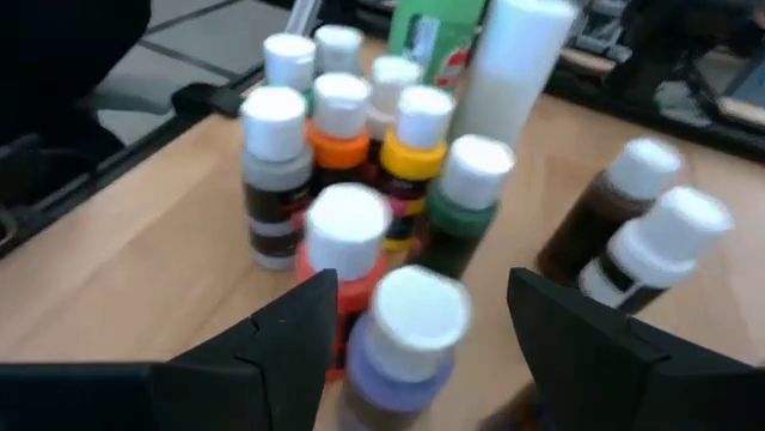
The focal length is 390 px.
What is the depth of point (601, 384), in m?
0.068
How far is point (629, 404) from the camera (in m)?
0.061
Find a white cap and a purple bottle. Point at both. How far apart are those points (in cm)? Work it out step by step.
White cap: pixel (421, 299), depth ~ 10.9 cm
Purple bottle: pixel (408, 333), depth ~ 10.4 cm
Difference across the image ~ 0.9 cm
Depth difference = 10.9 - 10.4 = 0.5 cm
Total distance = sqrt(difference across the image**2 + depth difference**2) = sqrt(0.9**2 + 0.5**2) = 1.0 cm
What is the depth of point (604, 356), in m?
0.067
